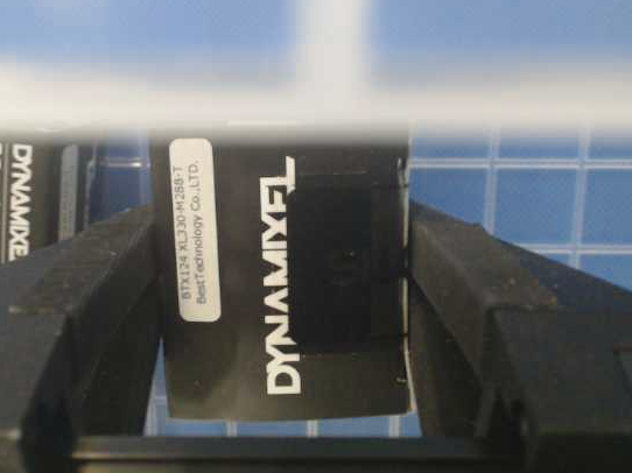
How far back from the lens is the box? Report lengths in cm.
The image puts the box at a depth of 13.5 cm.

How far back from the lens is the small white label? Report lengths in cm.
The image puts the small white label at a depth of 13.5 cm.

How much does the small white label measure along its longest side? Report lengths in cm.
The longest measurement of the small white label is around 3.3 cm.

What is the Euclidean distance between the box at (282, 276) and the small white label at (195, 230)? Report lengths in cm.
Straight-line distance, the box to the small white label: 1.8 cm.

